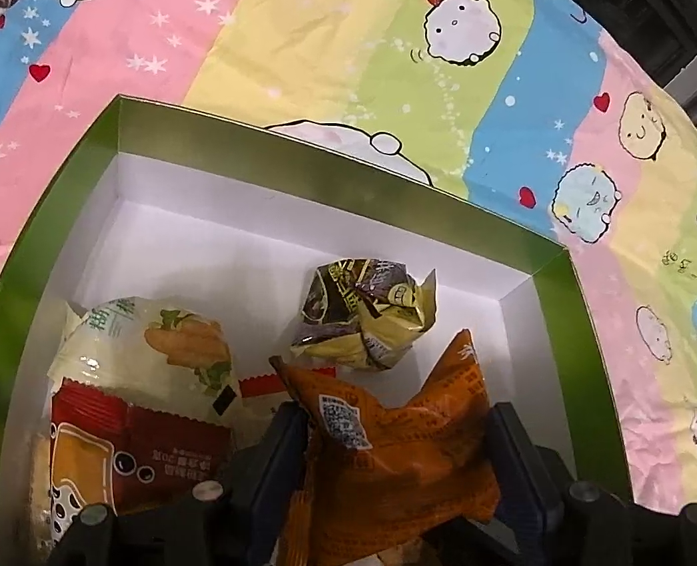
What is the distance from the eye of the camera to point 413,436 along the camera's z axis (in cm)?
11.8

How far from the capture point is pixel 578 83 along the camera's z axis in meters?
0.35

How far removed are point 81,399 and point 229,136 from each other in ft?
0.41

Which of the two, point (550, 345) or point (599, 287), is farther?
point (599, 287)

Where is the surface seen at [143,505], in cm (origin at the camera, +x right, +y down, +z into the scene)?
(-6.4, 6.5, 9.9)

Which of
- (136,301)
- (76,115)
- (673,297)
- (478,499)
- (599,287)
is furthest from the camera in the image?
(673,297)

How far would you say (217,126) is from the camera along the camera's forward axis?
0.17 metres

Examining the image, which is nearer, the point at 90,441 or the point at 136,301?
the point at 90,441

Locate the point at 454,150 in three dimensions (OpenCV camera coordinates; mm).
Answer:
(95, -123, 354)

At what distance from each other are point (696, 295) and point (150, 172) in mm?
706

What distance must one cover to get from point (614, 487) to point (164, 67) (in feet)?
1.27

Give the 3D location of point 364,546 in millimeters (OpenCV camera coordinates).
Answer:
(3, 81, 107)

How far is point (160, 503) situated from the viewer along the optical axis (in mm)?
101

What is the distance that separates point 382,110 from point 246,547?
0.33 m

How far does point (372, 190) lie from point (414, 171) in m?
0.14

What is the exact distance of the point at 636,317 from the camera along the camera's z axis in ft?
1.21

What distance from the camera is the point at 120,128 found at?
162 millimetres

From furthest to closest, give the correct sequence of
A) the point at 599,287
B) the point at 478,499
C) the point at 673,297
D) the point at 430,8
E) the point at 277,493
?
the point at 673,297
the point at 599,287
the point at 430,8
the point at 478,499
the point at 277,493

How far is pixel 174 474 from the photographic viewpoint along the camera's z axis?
105 millimetres

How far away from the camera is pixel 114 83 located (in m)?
0.23

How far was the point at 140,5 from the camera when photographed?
0.23m

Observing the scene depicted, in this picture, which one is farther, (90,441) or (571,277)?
(571,277)

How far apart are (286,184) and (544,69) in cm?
31.0
